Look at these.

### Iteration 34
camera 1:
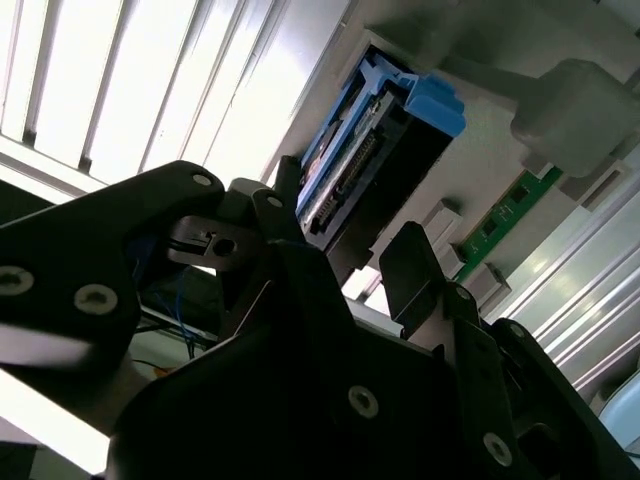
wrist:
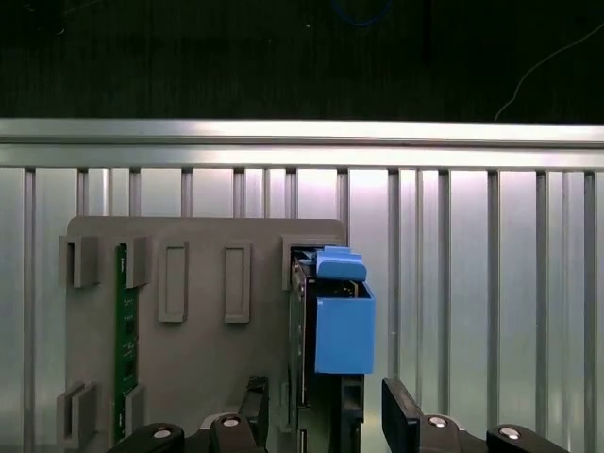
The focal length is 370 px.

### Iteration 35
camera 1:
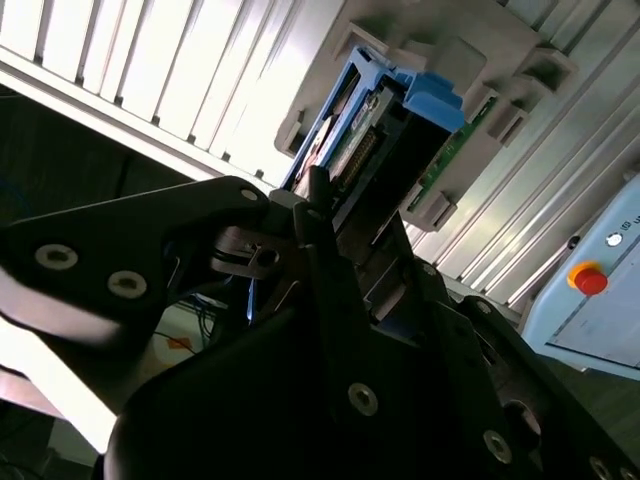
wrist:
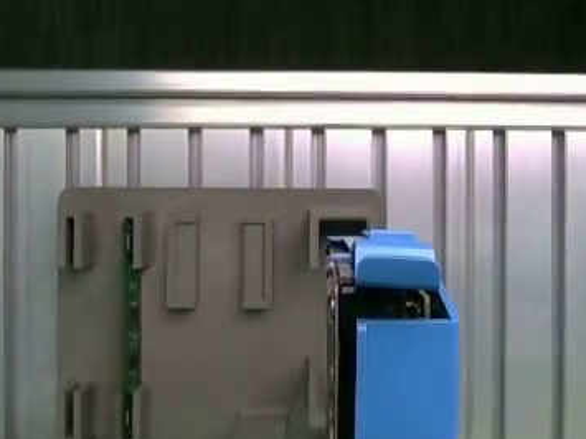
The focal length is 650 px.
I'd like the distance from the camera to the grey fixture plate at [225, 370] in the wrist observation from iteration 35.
42.2 cm
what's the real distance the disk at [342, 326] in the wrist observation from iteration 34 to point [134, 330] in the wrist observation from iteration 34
19.9 cm
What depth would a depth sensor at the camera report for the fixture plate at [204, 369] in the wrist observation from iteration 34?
27.6 cm
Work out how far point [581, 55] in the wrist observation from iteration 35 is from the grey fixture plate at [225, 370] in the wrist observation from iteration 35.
108.7 cm
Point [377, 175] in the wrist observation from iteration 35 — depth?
42.6 cm
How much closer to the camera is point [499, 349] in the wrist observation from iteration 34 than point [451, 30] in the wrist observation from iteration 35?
93.9 cm
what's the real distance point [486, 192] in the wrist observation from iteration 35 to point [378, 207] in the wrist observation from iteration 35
7.3 cm
